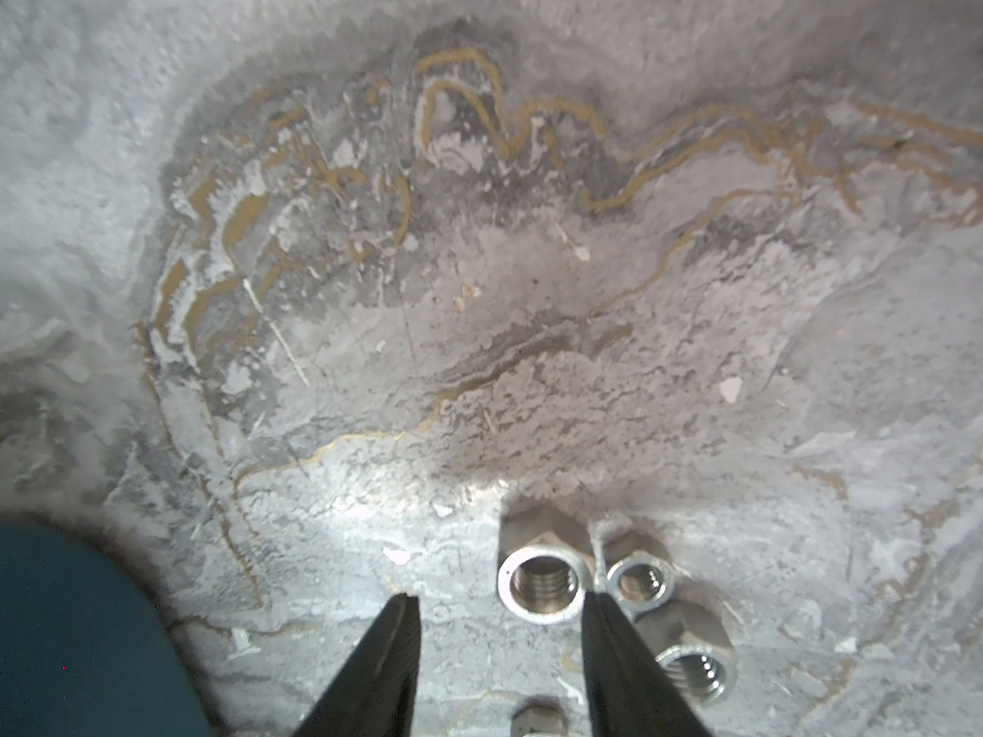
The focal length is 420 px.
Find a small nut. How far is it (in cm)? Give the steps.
Position in the image: (539, 728)
Edge pixels: (511, 731), (566, 731)
Span in the image = 566 - 511 = 55 px
Real span ≈ 1.7 cm
Depth = focal length * real span / span in the image = 420 * 1.7 / 55 = 13.0 cm
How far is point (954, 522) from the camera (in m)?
0.108
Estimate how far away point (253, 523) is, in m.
0.114
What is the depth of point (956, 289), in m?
0.091
